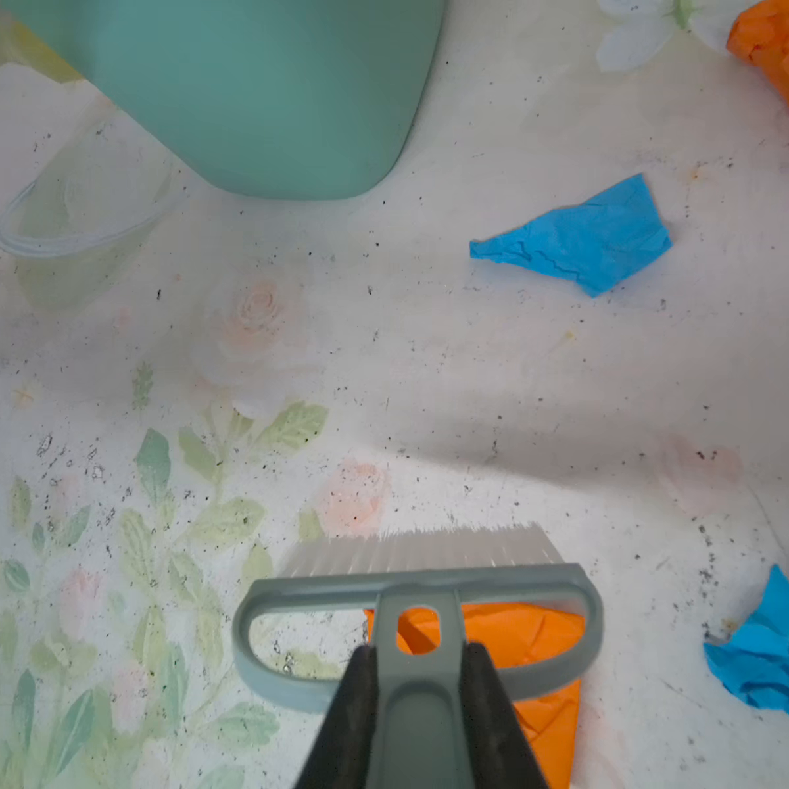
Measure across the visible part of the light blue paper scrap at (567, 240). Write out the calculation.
Real size ~ 4.8 cm
Opposite edges: (555, 210), (589, 294)
Apparent size = sqrt((589 - 555)**2 + (294 - 210)**2) = 91 px
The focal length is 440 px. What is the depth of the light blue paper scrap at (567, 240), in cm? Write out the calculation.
Distance from the camera = focal length * real size / apparent size = 440 * 4.8 / 91 = 23.2 cm
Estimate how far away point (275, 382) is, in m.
0.294
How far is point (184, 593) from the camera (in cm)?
28.4
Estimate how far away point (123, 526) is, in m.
0.313
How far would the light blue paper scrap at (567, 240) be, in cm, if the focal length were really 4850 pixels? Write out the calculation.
Distance from the camera = focal length * real size / apparent size = 4850 * 4.8 / 91 = 255.8 cm
